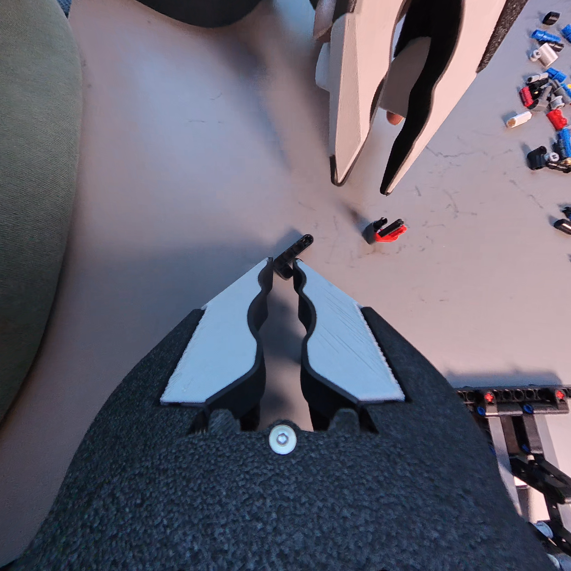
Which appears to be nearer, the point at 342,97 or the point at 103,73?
the point at 342,97

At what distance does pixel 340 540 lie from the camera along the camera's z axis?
39 mm

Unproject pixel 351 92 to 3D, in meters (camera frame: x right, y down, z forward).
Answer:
(0.030, -0.087, 0.108)

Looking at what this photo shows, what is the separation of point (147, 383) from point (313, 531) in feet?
0.174

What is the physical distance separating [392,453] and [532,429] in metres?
0.171

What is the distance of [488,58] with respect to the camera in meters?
0.115

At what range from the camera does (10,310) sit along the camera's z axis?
0.115 m

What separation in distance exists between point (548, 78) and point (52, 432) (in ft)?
1.417

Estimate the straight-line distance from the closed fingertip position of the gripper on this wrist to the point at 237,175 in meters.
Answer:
0.070

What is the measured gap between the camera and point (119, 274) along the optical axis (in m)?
0.146

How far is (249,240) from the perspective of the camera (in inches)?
6.22

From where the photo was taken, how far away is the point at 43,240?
0.128 metres

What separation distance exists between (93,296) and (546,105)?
0.362 m

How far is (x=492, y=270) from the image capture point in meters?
0.173

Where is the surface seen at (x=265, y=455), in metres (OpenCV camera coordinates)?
(-0.004, 0.035, 0.049)

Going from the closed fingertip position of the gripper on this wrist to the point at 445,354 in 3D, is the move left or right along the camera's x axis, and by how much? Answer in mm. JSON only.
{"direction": "right", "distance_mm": 107}

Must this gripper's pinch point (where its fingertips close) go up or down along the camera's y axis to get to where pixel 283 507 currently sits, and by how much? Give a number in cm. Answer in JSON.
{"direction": "down", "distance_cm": 5.4}

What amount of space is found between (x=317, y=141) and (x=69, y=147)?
0.513 ft

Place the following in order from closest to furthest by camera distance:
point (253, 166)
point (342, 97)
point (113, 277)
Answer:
point (342, 97)
point (113, 277)
point (253, 166)

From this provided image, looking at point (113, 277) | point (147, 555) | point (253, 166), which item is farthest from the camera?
point (253, 166)

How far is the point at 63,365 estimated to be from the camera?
0.135 meters

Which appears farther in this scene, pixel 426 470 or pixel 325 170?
pixel 325 170

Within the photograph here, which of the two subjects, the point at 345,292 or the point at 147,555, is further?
the point at 345,292

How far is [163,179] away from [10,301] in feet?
0.336

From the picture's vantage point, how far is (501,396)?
0.482 feet

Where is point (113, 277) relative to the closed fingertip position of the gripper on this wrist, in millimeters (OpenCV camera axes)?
(-104, 10, -7)

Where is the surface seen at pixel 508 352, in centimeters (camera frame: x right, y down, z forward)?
(15.3, 4.6, 16.5)
